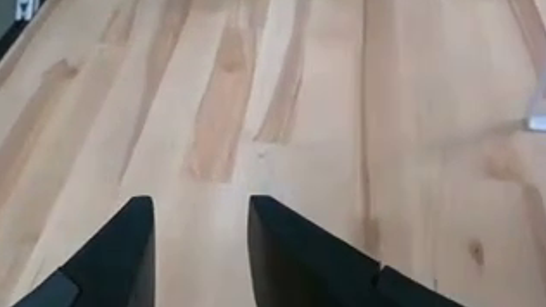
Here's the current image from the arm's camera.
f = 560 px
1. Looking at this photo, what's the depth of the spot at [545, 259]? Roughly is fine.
41 centimetres
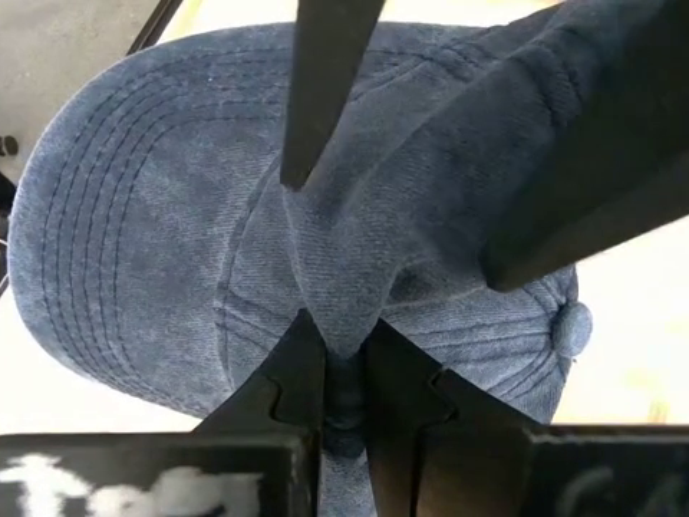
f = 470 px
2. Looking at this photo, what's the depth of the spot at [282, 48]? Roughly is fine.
13 centimetres
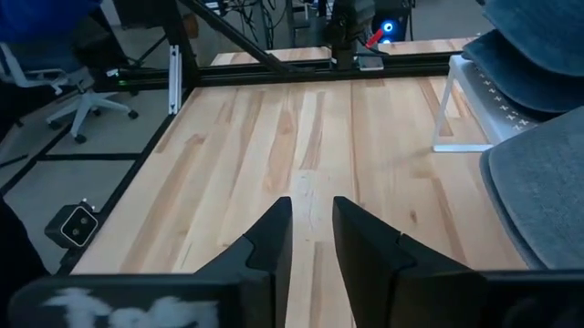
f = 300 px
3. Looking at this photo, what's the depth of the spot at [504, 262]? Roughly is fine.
33 centimetres
